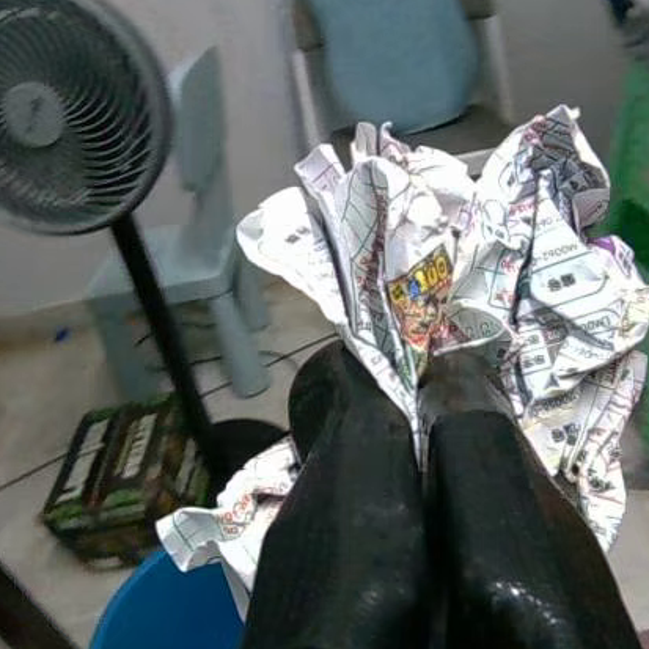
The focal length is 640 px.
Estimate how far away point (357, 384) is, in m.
0.081
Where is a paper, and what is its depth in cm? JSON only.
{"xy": [426, 263], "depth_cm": 9.4}
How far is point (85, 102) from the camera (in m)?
0.660
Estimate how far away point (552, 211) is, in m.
0.112
